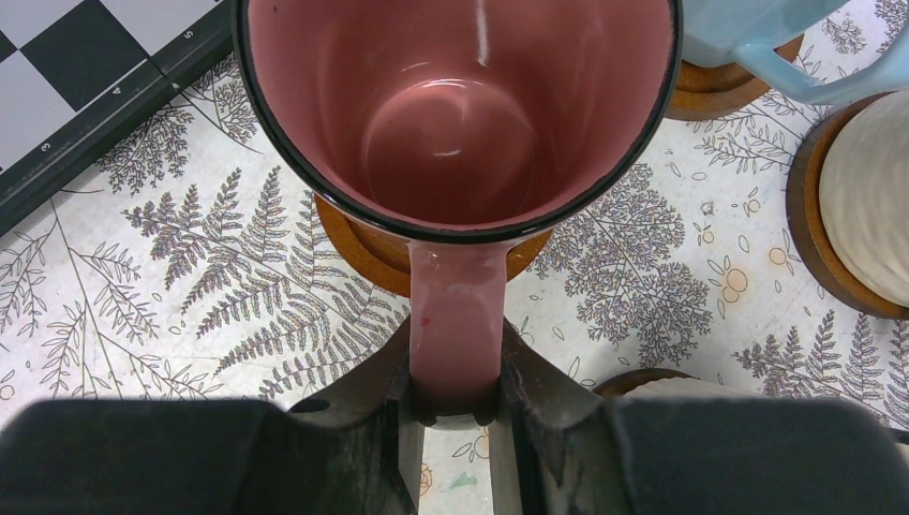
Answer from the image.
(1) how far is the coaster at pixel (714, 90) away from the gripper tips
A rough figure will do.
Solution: 0.17m
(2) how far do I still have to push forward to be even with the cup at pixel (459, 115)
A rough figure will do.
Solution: 0.05m
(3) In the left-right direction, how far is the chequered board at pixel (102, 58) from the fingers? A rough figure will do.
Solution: Left 0.15m
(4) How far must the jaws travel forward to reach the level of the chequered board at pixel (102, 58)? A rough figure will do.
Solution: 0.10m
